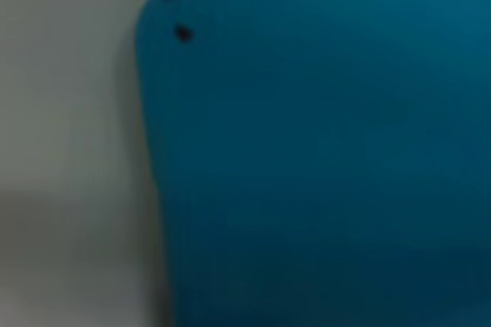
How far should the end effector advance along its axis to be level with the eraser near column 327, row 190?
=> Approximately 15 millimetres.
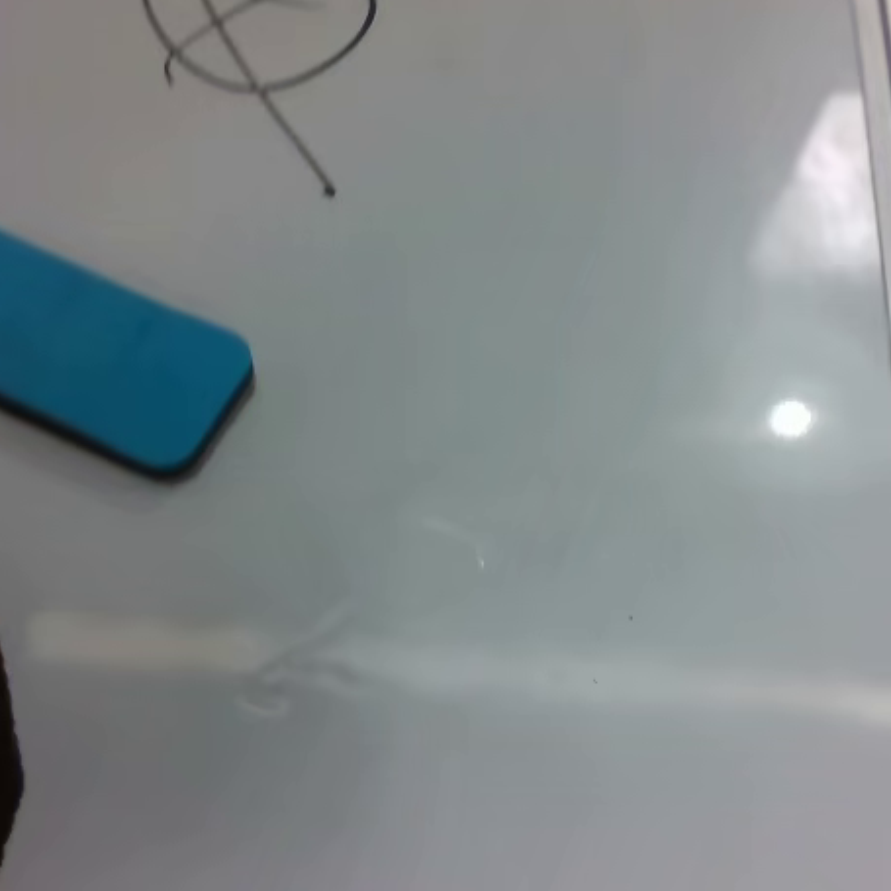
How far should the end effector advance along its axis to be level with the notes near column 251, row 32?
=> Approximately 357 millimetres.
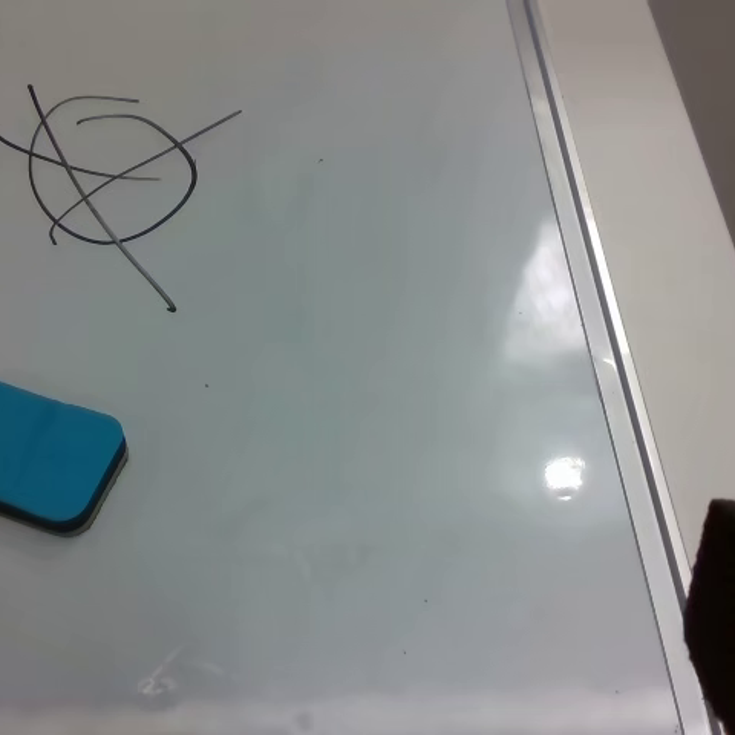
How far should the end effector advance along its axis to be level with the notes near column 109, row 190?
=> Approximately 383 millimetres.
